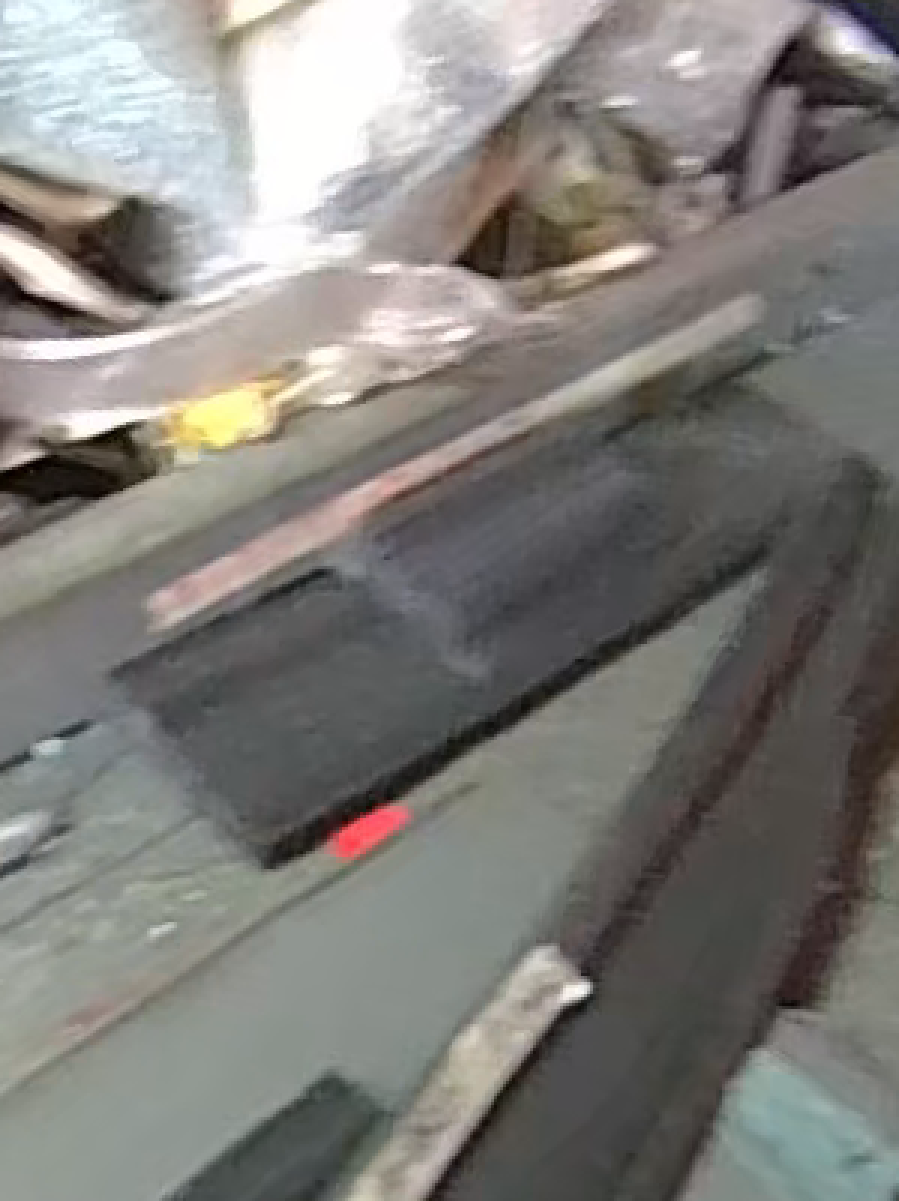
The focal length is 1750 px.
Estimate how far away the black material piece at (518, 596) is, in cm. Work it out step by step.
Opposite edges: (179, 777), (785, 415)
Real size ≈ 32.3 cm
Apparent size = √((785 − 179)² + (777 − 415)²) = 706 px
Depth = focal length × real size ÷ apparent size = 1750 × 32.3 ÷ 706 = 80.1 cm
